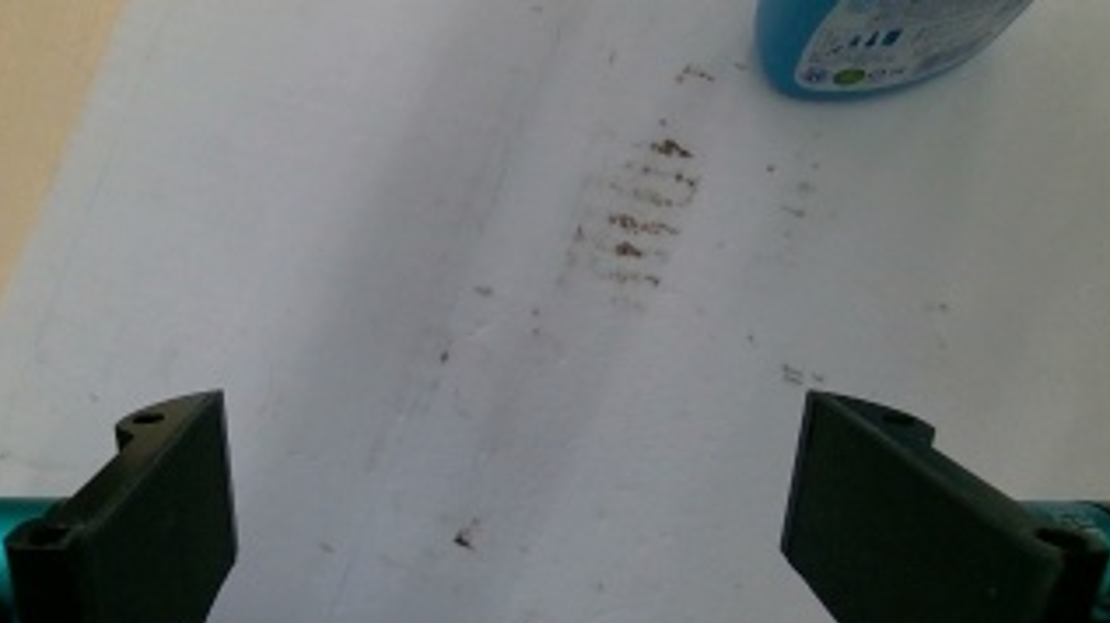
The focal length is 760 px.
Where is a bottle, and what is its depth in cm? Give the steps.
Pixel: (845, 47)
Edge pixels: (758, 49), (978, 49)
Span in pixels = 978 - 758 = 220 px
Real span ~ 7.7 cm
Distance from the camera = focal length * real span / span in pixels = 760 * 7.7 / 220 = 26.6 cm
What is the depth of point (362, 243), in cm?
32.7
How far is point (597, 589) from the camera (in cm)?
29.9
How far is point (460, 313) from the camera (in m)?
0.32
